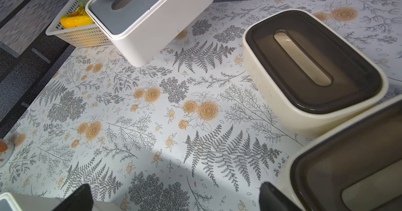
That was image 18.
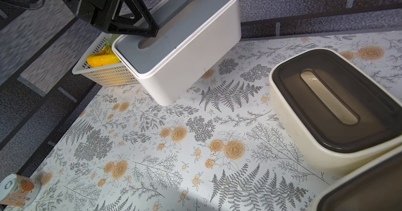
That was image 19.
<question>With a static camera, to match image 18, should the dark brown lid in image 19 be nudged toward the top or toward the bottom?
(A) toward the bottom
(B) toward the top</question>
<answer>B</answer>
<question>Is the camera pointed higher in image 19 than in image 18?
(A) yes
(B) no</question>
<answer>A</answer>
